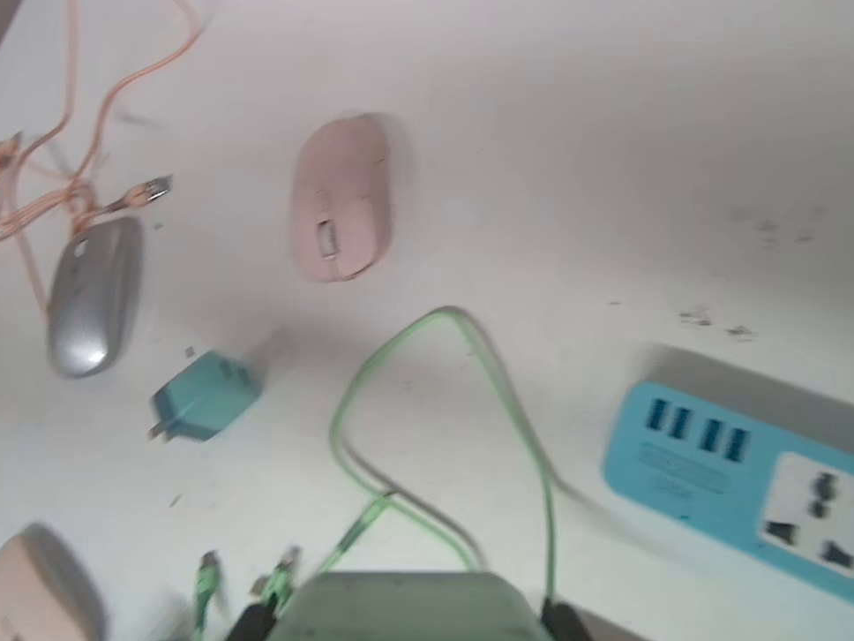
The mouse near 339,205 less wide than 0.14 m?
yes
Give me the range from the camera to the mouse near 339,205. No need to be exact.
35 cm
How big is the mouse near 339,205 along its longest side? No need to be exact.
10 cm
